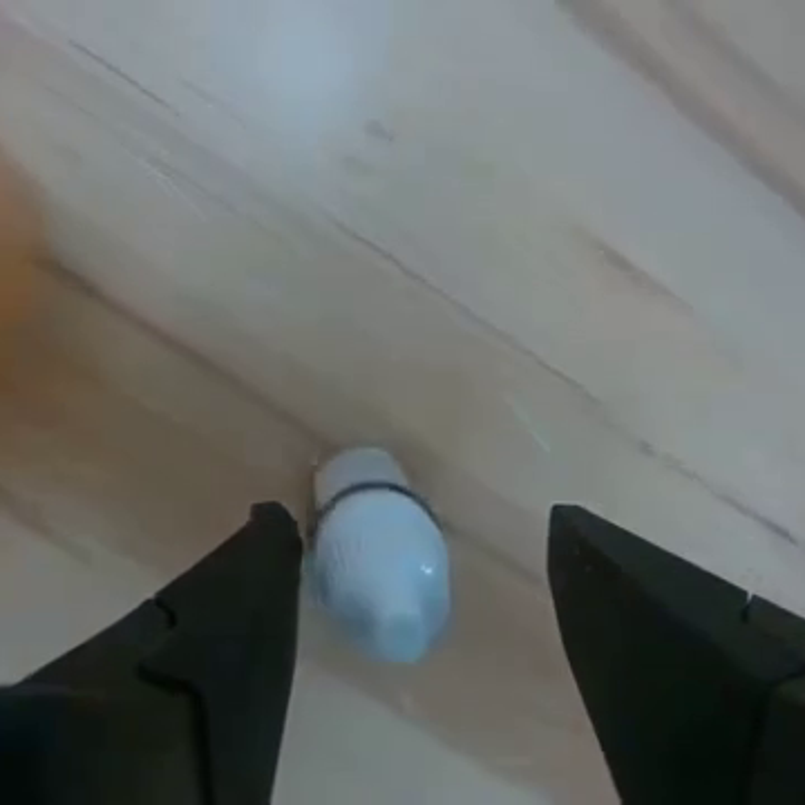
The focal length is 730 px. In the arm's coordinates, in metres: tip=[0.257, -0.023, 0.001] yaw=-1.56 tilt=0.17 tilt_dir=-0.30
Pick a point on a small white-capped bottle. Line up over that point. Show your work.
Small white-capped bottle: pixel (379, 551)
Going straight down, the gripper lands at: (427, 531)
Offset right in the picture ~ -0.008 m
Offset up in the picture ~ 0.003 m
Picture right, in the arm's axes = (cos(yaw), sin(yaw)) = (cos(-1.56), sin(-1.56)) = (0.011, -1.000)
Picture up, in the arm's axes = (-sin(yaw), cos(yaw)) = (1.000, 0.011)
Move = offset right * picture right + offset up * picture up = -0.008 * (0.011, -1.000) + 0.003 * (1.000, 0.011) = (0.003, 0.008) m
New position = tip + move = (0.257, -0.023) + (0.003, 0.008) = (0.260, -0.015) m
Length of the move = sqrt(0.003**2 + 0.008**2) = 0.009 m
Lined up to begin with (within 0.02 m)? 0.009 < 0.02, so yes
